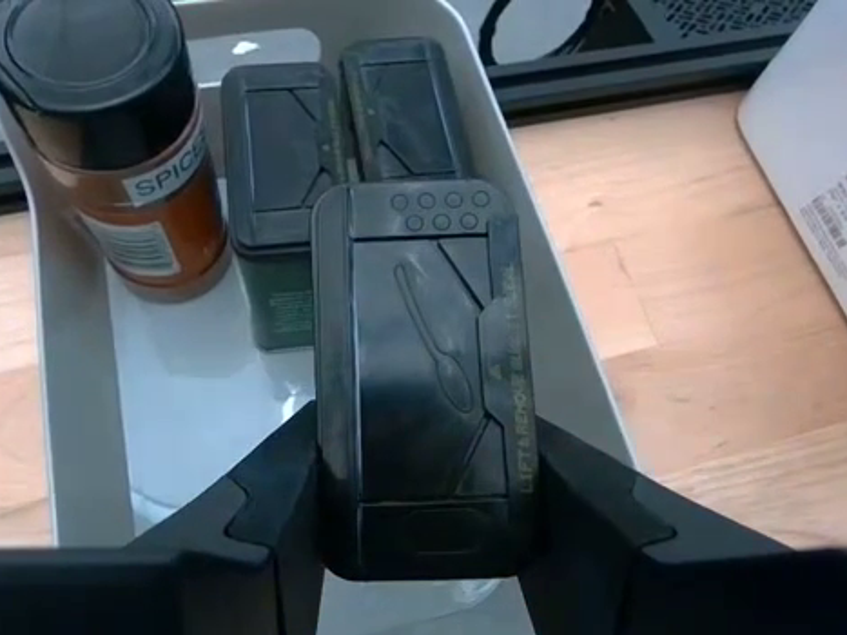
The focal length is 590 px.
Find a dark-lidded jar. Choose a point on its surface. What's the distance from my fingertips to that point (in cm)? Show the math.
Where the fingertips would meet: at (405, 435), depth ≈ 11.0 cm
Dark-lidded jar: at (86, 57), depth ≈ 12.8 cm
Forward = object depth - fingertip depth = 12.8 - 11.0 = 1.8 cm
Right of the fingertips ≈ -6.8 cm
Down from the fingertips ≈ -7.9 cm
Straight-line distance = sqrt(forward^2 + right^2 + down^2) = sqrt(1.8^2 + (-6.8)^2 + (-7.9)^2) = 10.6 cm
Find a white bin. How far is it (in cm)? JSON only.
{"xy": [167, 396], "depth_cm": 20.9}
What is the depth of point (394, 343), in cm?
8.2
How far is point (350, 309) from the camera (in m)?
0.08
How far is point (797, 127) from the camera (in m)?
0.24
